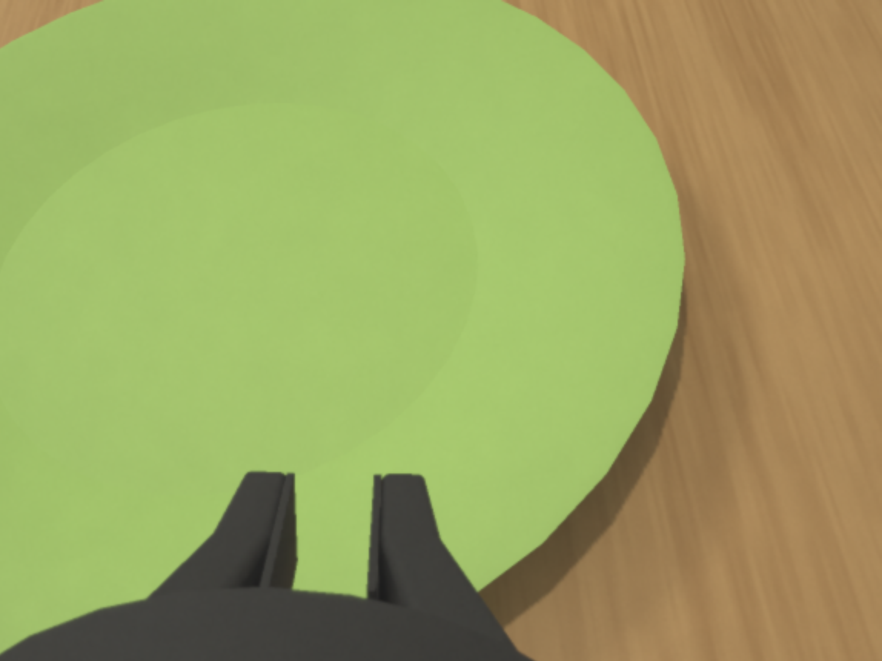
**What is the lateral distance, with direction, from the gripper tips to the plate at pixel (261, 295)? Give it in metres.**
0.029 left

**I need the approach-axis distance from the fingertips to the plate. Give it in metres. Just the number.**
0.119

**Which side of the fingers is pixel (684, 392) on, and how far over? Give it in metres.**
0.081 right

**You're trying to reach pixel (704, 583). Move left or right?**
right

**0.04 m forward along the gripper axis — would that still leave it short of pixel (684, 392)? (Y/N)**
Y

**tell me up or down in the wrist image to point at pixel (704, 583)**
down

